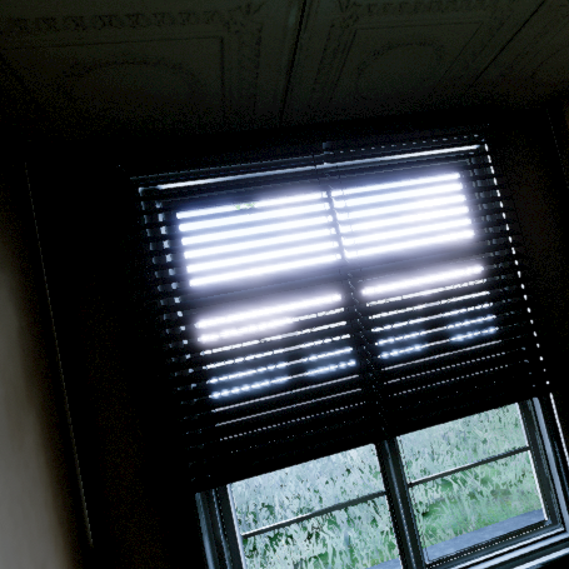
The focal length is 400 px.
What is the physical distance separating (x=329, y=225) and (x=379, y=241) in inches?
11.3

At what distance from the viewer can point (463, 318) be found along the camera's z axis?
2111 millimetres

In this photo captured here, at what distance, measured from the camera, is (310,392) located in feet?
6.41

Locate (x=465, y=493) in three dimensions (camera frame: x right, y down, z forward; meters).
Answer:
(1.93, 2.22, 3.95)

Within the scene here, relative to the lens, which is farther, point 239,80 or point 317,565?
point 317,565

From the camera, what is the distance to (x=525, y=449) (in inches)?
82.9

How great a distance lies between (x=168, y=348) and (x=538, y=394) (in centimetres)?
197

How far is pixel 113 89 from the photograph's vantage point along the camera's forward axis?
167 cm

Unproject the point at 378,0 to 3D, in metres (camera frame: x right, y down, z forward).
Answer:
(0.34, -0.99, 1.49)

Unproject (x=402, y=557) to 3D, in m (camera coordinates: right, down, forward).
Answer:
(0.61, 1.41, 1.91)

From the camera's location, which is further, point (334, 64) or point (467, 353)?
point (467, 353)

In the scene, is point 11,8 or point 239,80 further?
point 239,80

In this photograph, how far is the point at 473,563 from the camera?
6.32 feet

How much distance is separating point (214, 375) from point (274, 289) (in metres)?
0.51

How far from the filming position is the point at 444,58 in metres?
1.87

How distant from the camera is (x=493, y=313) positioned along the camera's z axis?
2.13 metres

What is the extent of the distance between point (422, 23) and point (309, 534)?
4654mm

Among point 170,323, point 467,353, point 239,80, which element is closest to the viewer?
point 239,80

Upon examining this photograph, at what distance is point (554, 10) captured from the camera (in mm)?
1704

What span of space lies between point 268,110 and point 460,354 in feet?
5.22

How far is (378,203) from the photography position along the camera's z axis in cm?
220

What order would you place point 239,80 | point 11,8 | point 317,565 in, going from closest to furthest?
point 11,8, point 239,80, point 317,565

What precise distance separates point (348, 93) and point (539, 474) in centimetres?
228
